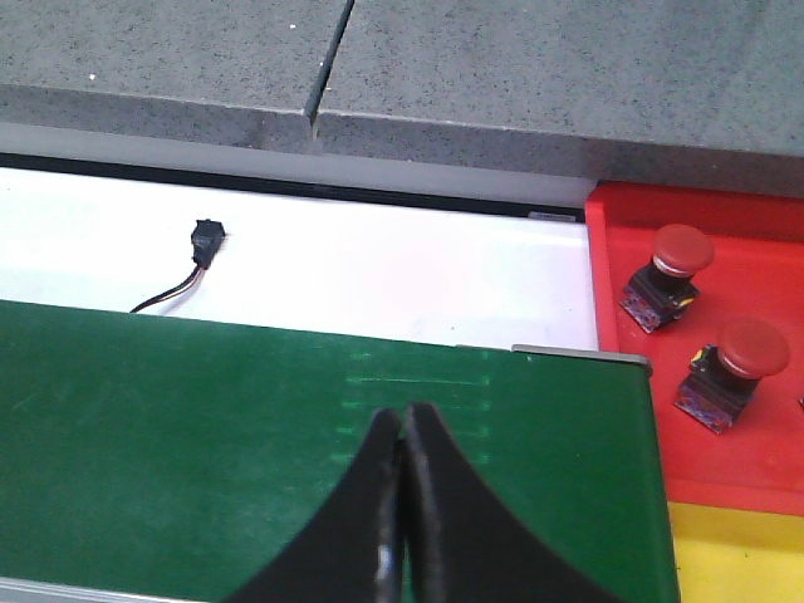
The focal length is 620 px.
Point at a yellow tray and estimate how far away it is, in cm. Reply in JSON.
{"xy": [735, 555], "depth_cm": 35.4}
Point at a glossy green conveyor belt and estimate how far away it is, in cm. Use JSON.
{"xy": [171, 446], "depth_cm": 31.8}
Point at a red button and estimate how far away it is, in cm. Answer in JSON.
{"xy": [751, 348], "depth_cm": 34.8}
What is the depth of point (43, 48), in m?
0.487
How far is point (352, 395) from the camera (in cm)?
33.7
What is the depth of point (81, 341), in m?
0.355
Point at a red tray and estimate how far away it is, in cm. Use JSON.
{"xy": [746, 467], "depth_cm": 38.4}
